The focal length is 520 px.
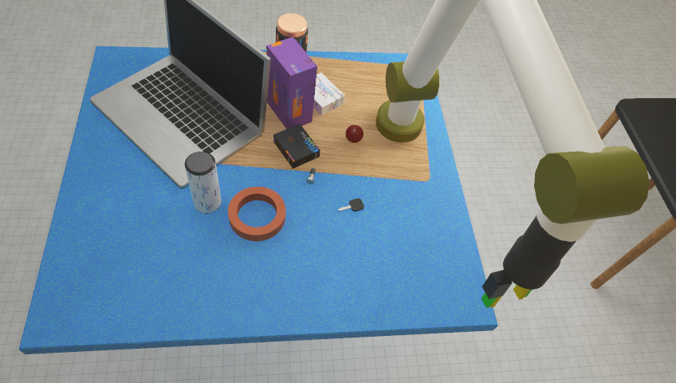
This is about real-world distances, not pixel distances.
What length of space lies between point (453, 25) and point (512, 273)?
0.409 meters

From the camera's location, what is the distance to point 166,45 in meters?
2.138

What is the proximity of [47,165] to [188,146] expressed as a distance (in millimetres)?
957

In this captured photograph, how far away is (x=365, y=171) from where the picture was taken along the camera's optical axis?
110.2 centimetres

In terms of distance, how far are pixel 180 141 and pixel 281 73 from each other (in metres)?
0.255

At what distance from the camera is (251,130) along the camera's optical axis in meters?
1.116

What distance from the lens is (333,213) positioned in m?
1.035

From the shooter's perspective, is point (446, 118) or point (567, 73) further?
point (446, 118)

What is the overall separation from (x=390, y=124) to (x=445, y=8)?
1.158 ft

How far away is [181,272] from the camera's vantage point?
36.67 inches

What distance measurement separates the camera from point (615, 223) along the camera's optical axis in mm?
1866

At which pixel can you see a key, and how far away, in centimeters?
(354, 205), 104.7 centimeters

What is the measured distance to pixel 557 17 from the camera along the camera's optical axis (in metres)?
2.532

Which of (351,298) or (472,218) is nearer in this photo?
(351,298)

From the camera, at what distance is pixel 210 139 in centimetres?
109.0

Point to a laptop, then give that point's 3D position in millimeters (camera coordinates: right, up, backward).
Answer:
(192, 93), at (-326, 219, -1156)

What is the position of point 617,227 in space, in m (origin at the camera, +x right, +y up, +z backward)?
(1.005, -0.130, -1.857)

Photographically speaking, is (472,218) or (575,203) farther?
(472,218)

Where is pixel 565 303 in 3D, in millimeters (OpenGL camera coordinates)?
(735, -362, -1667)

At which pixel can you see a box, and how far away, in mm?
[291, 83], 1022 mm
